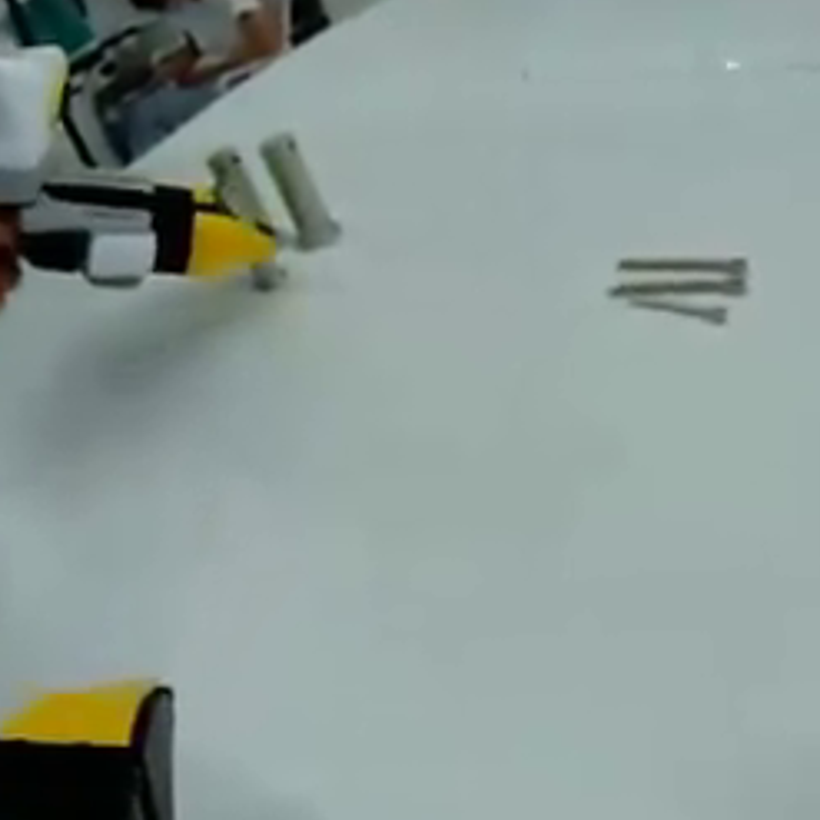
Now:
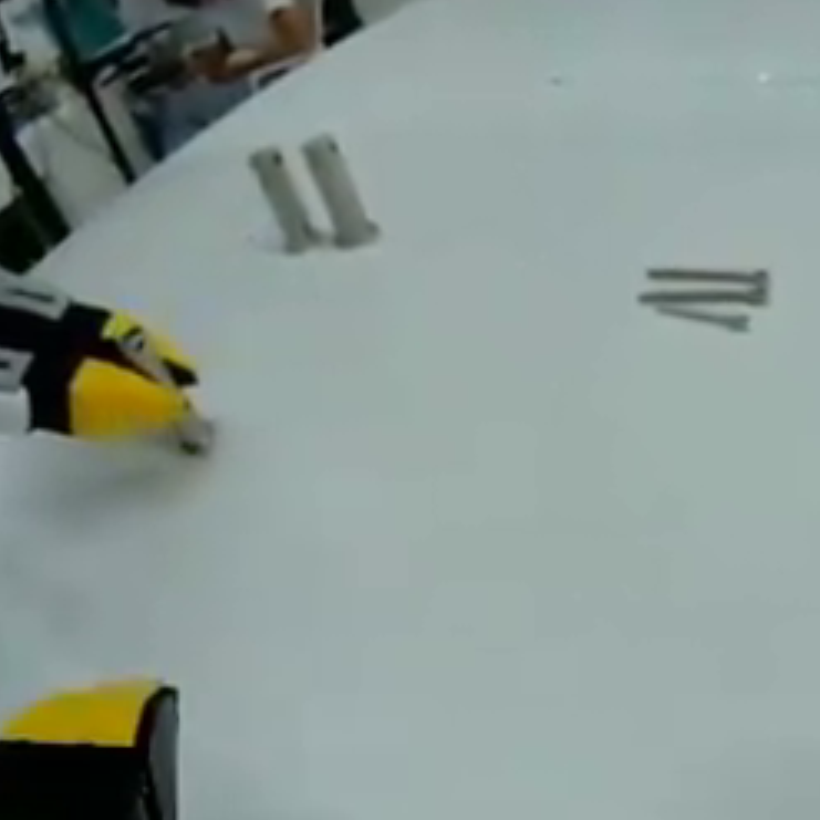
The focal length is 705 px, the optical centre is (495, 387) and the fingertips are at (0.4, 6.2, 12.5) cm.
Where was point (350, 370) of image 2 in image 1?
[318, 371]
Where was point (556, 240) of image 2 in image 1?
[525, 234]
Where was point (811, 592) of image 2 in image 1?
[804, 596]
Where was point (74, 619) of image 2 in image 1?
[53, 626]
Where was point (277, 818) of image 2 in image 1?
out of view
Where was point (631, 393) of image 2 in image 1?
[607, 391]
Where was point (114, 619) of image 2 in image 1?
[91, 625]
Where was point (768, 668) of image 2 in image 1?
[761, 678]
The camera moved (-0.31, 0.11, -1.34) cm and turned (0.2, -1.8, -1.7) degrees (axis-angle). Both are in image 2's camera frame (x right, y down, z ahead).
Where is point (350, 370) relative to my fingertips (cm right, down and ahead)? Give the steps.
In image 1: (318, 371)
Lens distortion: too large to triangulate
Depth: about 30.2 cm
Right of the camera = (x - centre x) * depth / focal length = (350 - 495) * 30.2 / 705 = -6.2 cm
Down from the camera = (y - centre y) * depth / focal length = (370 - 387) * 30.2 / 705 = -0.7 cm
From the fingertips = (right, down, depth) - fingertips = (-6.2, -0.7, 30.2) - (0.4, 6.2, 12.5) = (-6.6, -6.9, 17.7) cm
If I closed now, would that point be between the fingertips? no
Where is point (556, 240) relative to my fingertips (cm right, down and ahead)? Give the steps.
In image 1: (525, 234)
Lens distortion: small
Without the rotation = (525, 234) rotated by (-0.2, 1.8, 1.7) degrees = (552, 238)
Disparity in x = 552 - 556 = -4 px, too small to triangulate
Depth: about 33.8 cm
Right of the camera: about 2.9 cm
Down from the camera: about -7.2 cm
From the fingertips = (right, down, depth) - fingertips = (2.9, -7.2, 33.8) - (0.4, 6.2, 12.5) = (2.5, -13.4, 21.3) cm
If I closed now, would that point be between the fingertips? no
